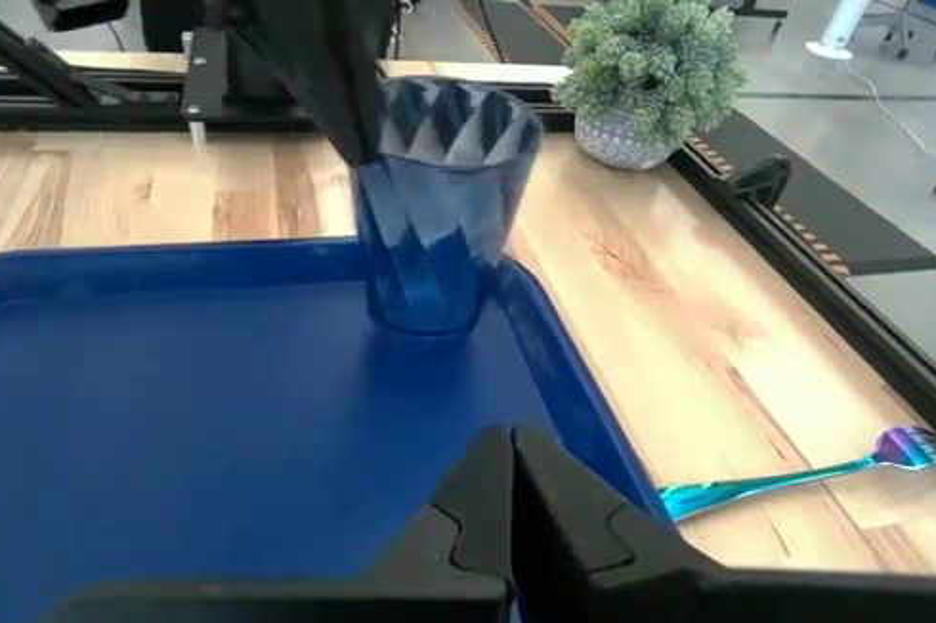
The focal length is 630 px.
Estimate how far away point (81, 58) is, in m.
0.584
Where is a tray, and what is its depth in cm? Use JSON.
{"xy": [123, 413], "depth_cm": 29.6}
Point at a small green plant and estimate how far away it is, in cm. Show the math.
Position in the image: (650, 58)
Edge pixels: (572, 73), (742, 73)
Span in pixels = 742 − 572 = 170 px
Actual span ≈ 12.9 cm
Depth = focal length × actual span ÷ span in pixels = 630 × 12.9 ÷ 170 = 47.8 cm
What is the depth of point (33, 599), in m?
0.229
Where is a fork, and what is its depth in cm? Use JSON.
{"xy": [914, 450], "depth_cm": 31.2}
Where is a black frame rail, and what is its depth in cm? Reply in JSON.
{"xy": [42, 94], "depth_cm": 49.0}
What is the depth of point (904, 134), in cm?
309.5
